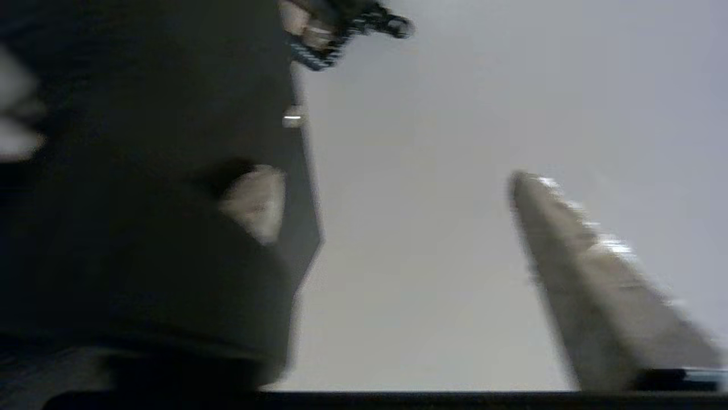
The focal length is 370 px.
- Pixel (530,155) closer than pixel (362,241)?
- Yes
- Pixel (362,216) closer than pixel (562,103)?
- No
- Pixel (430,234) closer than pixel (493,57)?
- No
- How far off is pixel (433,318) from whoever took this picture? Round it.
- 34 centimetres
